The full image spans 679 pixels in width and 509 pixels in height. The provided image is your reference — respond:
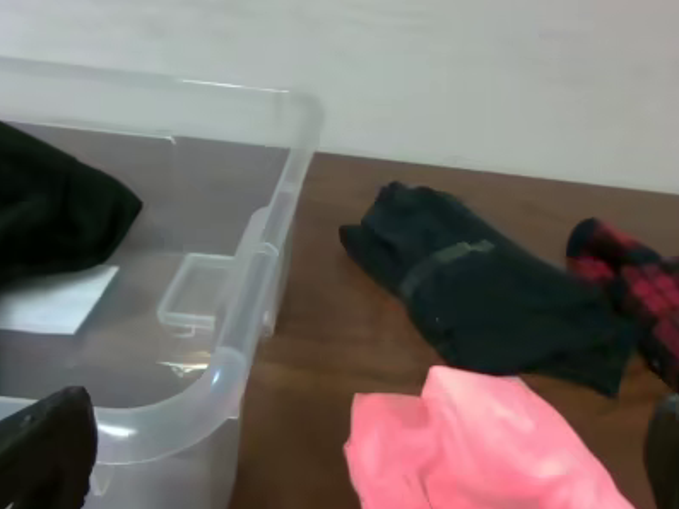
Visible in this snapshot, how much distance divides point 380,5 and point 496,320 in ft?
1.148

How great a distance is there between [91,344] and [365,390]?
0.163 metres

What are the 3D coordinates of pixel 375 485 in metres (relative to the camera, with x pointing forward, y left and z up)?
(0.242, -0.016, -0.100)

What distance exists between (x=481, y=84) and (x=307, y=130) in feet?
1.010

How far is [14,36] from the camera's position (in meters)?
0.574

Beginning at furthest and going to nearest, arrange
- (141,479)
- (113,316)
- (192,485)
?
(113,316), (192,485), (141,479)

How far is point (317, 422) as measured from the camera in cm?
30.5

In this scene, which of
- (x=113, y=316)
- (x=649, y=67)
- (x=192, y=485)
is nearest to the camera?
(x=192, y=485)

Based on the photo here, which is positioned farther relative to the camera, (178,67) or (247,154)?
(178,67)

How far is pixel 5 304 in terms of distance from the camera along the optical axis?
349 millimetres

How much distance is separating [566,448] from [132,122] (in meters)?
0.323

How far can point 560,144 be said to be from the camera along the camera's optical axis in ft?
1.943

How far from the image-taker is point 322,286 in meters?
0.409

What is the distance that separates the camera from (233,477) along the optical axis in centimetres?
27.0

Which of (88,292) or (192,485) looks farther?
(88,292)

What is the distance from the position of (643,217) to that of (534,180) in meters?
0.117

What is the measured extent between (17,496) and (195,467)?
127 millimetres

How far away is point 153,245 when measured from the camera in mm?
419

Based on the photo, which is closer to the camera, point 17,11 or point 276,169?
point 276,169

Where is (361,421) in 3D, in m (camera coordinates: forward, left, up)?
(0.265, -0.011, -0.078)

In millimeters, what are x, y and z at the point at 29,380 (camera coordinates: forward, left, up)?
(311, 167, -68)

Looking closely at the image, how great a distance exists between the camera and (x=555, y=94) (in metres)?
0.566

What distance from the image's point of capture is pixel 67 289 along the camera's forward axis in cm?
36.4
